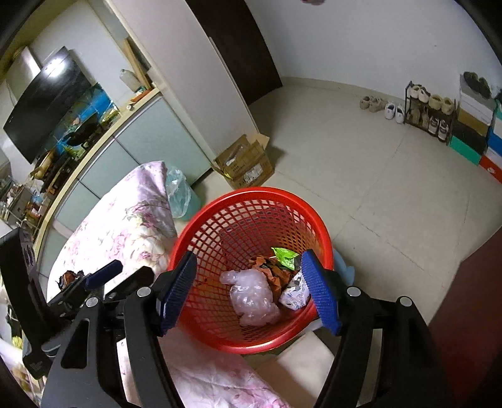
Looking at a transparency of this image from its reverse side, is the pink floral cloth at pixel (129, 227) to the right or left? right
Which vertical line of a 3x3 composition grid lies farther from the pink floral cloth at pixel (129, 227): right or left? right
